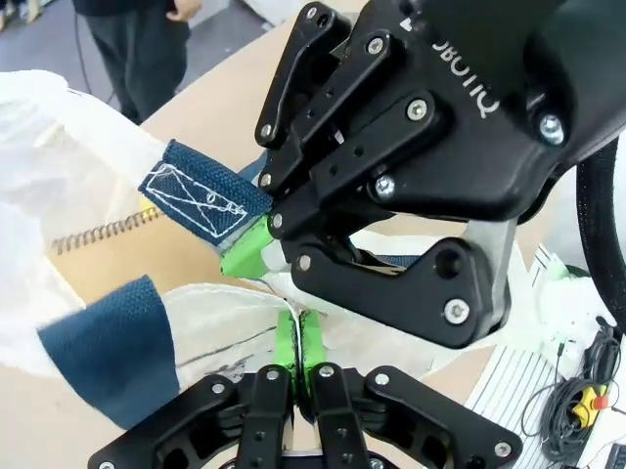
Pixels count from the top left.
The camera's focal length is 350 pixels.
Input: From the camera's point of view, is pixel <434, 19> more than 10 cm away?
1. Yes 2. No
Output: 2
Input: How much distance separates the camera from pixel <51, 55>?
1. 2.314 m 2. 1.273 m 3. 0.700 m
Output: 2
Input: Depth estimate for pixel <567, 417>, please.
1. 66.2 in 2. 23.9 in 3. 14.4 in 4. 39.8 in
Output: 2
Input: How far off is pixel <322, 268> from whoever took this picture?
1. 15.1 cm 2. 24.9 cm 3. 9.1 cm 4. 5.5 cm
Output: 3
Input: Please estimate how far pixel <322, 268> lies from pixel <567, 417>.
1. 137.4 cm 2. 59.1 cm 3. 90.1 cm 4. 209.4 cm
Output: 3
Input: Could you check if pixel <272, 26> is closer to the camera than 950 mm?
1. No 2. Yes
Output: 1
